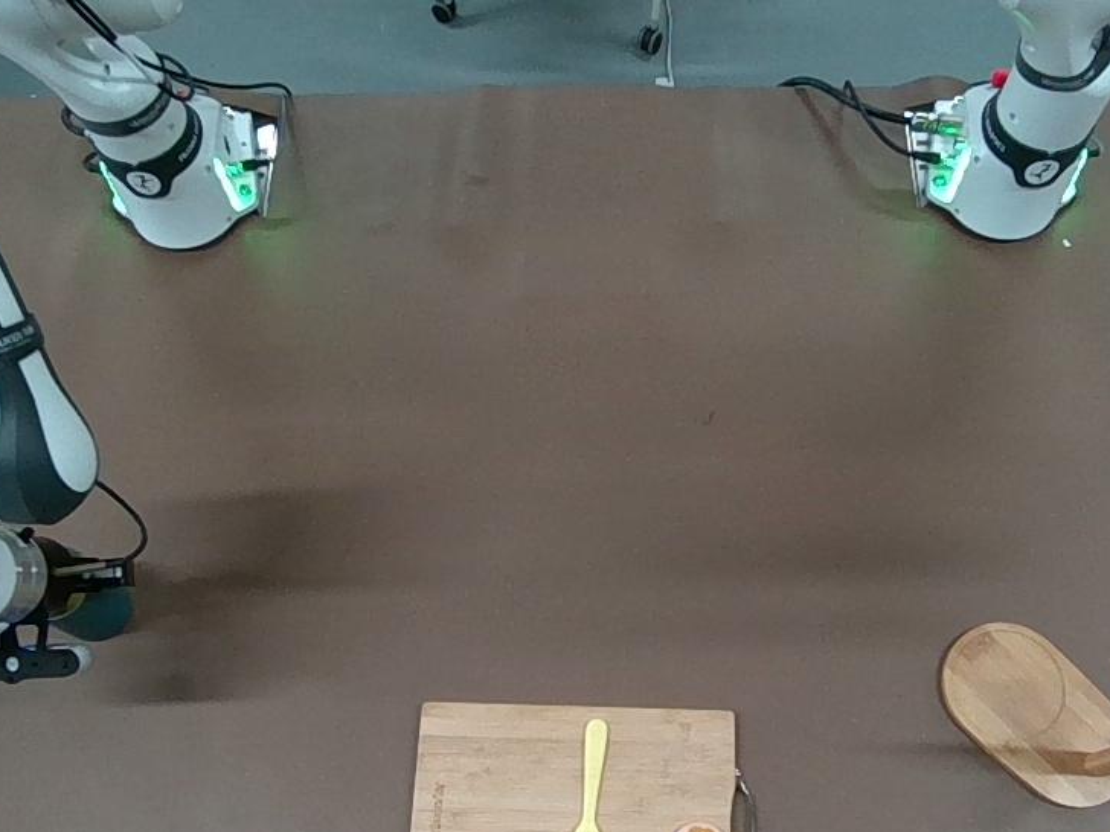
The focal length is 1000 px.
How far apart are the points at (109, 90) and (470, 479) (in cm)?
56.0
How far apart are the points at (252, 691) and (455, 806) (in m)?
0.260
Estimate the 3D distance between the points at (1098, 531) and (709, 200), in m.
0.621
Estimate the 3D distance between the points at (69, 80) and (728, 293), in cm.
76.3
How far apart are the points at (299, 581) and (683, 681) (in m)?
0.444
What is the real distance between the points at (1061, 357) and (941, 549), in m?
0.302
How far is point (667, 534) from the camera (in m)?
1.144
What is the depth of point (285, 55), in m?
2.472
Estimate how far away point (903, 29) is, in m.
2.470
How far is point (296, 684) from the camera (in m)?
1.089
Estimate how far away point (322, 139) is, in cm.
135.3
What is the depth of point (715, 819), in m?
1.017
